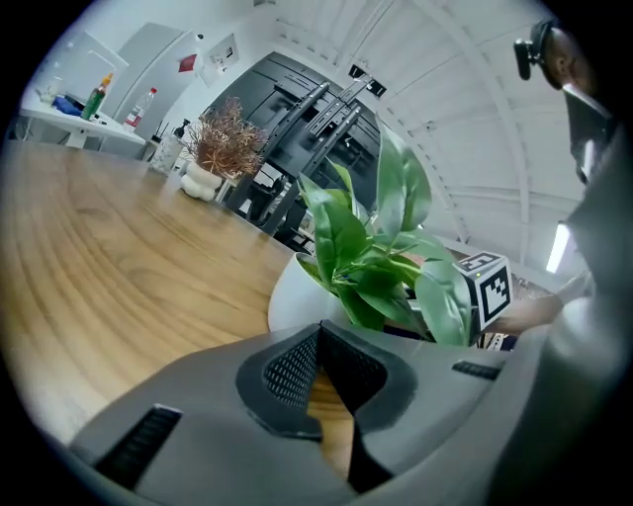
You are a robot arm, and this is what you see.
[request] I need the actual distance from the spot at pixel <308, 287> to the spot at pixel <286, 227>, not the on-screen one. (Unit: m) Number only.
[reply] 2.005
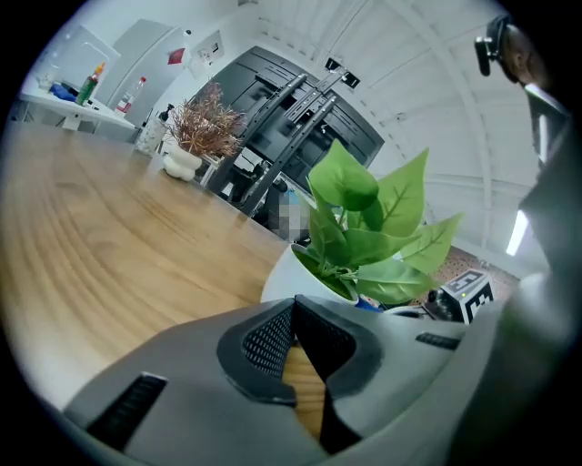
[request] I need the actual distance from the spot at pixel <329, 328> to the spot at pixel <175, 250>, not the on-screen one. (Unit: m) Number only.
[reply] 0.175
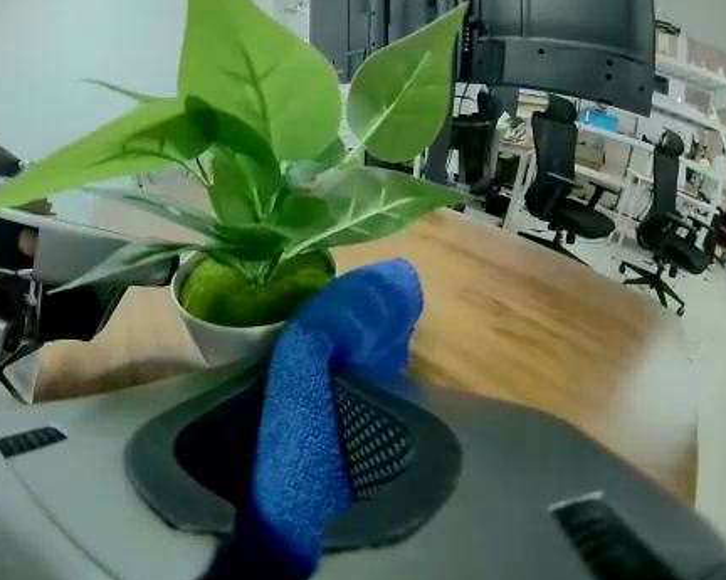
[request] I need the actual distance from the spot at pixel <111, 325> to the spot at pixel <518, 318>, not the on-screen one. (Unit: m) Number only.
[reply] 0.394
